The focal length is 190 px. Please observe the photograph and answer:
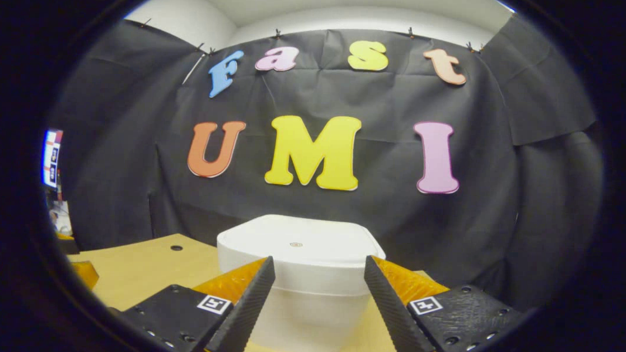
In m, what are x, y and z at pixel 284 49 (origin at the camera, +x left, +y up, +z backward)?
(0.168, 0.776, -0.789)

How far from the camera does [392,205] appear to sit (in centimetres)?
59.7

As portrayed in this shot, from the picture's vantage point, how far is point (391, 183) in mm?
607

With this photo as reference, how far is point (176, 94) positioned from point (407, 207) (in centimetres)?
137.3

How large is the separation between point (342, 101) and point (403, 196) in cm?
47.1

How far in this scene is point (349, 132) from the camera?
0.665 m

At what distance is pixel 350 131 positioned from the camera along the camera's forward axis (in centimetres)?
66.4

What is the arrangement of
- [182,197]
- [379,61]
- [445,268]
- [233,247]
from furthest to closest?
[182,197]
[379,61]
[445,268]
[233,247]

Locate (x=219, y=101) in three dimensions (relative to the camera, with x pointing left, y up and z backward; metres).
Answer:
(0.475, 0.423, -0.795)

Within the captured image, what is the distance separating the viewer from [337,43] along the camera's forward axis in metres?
0.735

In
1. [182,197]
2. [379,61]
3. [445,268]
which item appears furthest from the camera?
[182,197]

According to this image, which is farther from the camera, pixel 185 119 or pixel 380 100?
pixel 185 119

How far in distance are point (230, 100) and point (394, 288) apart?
966 mm

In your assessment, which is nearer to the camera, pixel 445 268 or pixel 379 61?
pixel 445 268

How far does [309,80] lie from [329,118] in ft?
0.809

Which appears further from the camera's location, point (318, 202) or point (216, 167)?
point (216, 167)

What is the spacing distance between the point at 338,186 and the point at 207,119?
72.3cm

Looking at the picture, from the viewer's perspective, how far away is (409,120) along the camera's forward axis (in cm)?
62.2

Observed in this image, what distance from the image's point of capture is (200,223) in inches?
28.42

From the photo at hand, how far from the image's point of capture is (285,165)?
0.699 meters

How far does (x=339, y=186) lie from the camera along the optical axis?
0.653 metres

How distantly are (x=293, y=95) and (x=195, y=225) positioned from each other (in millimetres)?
804

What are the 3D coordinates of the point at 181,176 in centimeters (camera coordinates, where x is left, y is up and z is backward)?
(64.2, 0.1, -75.2)
